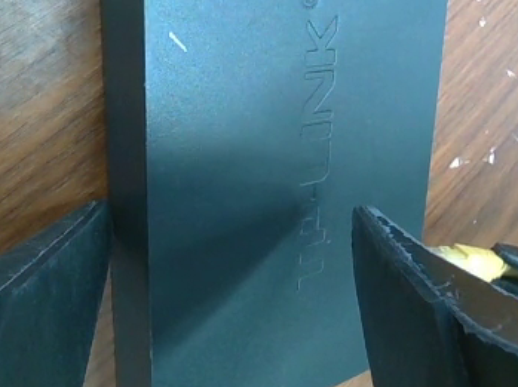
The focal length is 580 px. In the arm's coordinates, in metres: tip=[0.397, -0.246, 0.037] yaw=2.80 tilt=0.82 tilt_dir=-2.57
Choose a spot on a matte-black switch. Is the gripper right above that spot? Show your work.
Matte-black switch: pixel (267, 146)
Spot straight below the gripper: (229, 215)
Error right in the image ≈ 0.008 m
Error up in the image ≈ 0.019 m
Image right, in the arm's axes = (cos(yaw), sin(yaw)) = (cos(2.80), sin(2.80)) = (-0.942, 0.335)
Image up, in the arm's axes = (-sin(yaw), cos(yaw)) = (-0.335, -0.942)
Move = error right · image right + error up · image up = 0.008 · (-0.942, 0.335) + 0.019 · (-0.335, -0.942) = (-0.014, -0.015) m
New position = tip + move = (0.397, -0.246) + (-0.014, -0.015) = (0.383, -0.261) m
Length of the move = √((-0.014)² + (-0.015)²) = 0.021 m
Lined up (within 0.02 m)? 0.021 ≥ 0.02, so no
